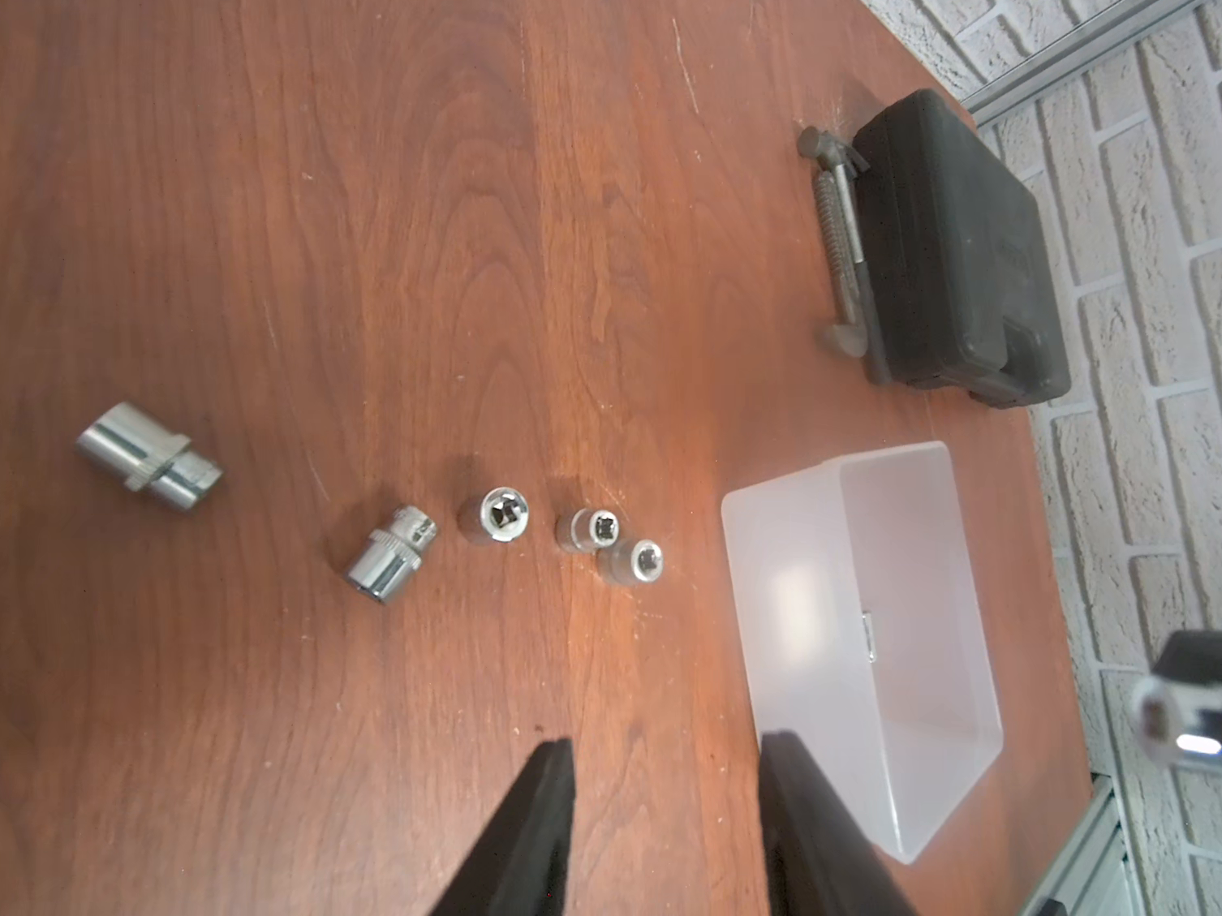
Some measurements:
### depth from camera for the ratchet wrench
15.0 in

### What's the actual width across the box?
4.8 in

